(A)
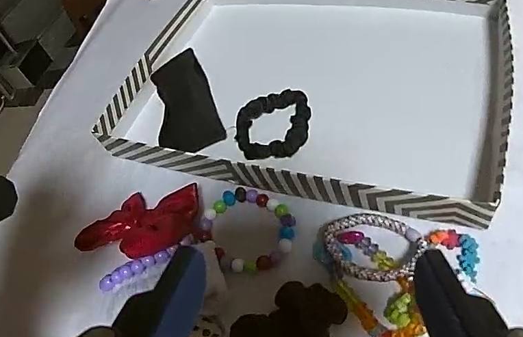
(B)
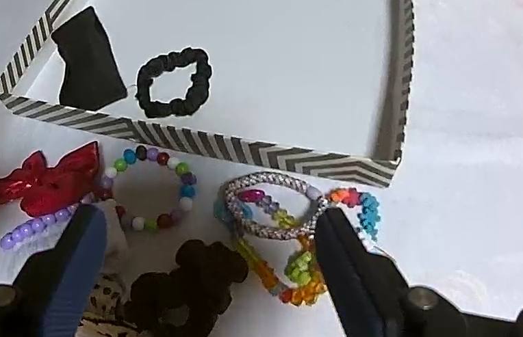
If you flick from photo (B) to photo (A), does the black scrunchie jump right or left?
right
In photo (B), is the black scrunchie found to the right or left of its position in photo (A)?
left
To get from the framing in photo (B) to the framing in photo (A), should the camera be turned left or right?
left
